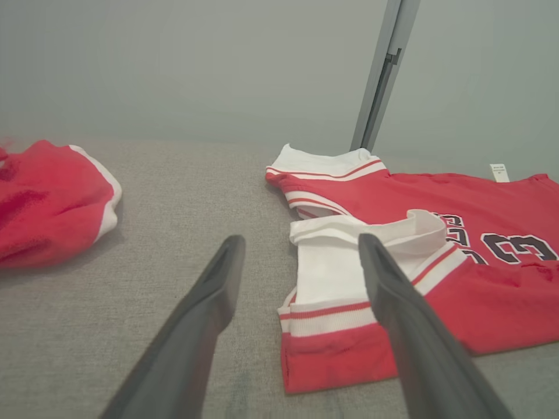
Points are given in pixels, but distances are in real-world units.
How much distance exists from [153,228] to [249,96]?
486mm

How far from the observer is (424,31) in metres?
0.61

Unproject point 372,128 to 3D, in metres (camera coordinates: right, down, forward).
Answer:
(0.242, -0.210, 0.729)

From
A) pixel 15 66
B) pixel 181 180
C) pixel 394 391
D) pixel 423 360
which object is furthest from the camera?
pixel 15 66

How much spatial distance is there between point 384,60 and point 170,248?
2.113 feet

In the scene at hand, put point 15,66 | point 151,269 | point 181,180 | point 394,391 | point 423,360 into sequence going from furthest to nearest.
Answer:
point 15,66 > point 181,180 > point 151,269 > point 394,391 > point 423,360

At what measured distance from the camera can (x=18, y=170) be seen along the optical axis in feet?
0.91

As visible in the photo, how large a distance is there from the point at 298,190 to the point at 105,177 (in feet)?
0.61

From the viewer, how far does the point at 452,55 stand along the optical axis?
638 millimetres

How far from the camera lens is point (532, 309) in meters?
0.18

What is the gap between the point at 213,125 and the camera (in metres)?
0.67

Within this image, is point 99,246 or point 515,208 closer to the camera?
point 99,246

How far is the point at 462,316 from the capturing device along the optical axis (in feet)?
0.57

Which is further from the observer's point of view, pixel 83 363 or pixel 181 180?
pixel 181 180

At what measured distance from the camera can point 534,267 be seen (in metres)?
0.22

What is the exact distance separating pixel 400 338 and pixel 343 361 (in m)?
0.10

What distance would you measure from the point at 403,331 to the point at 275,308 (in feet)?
0.42

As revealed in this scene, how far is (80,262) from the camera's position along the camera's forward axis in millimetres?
204

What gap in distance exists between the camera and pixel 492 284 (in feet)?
0.65

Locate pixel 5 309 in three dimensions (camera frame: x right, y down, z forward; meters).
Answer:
(-0.161, 0.059, 0.173)

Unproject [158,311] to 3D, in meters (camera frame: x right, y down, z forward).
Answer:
(-0.074, 0.063, 0.179)

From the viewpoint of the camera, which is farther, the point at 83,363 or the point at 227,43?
the point at 227,43

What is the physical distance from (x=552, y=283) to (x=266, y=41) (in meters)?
0.60
